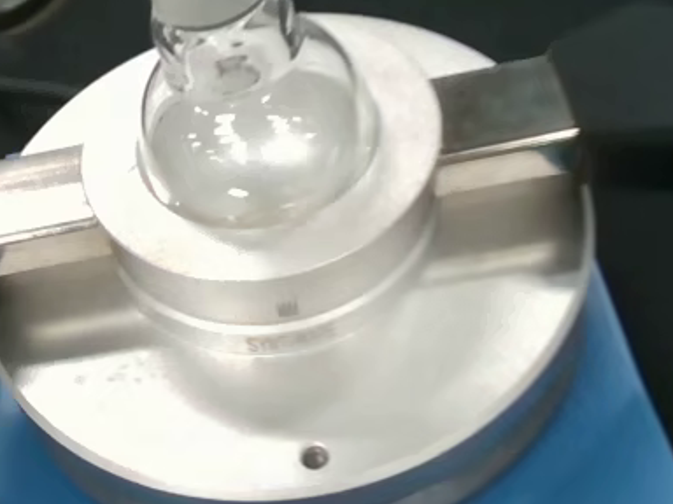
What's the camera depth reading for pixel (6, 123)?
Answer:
40cm
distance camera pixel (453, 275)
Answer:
26cm
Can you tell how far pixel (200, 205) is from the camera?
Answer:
23cm
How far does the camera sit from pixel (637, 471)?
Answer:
26cm
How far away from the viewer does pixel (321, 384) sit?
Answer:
25cm
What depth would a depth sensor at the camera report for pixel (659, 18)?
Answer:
27cm
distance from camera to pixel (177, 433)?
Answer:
24cm
